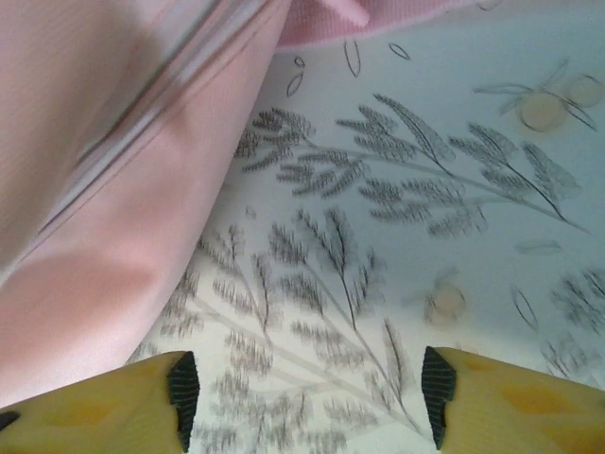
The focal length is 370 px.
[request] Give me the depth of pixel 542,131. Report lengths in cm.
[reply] Around 10.2 cm
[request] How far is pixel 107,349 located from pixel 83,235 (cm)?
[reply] Around 4.1 cm
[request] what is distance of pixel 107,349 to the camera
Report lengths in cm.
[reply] Around 12.6 cm
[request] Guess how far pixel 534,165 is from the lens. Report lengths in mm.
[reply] Around 104 mm
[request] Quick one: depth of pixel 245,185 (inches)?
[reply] Around 4.9 in
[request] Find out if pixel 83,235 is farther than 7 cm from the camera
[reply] Yes
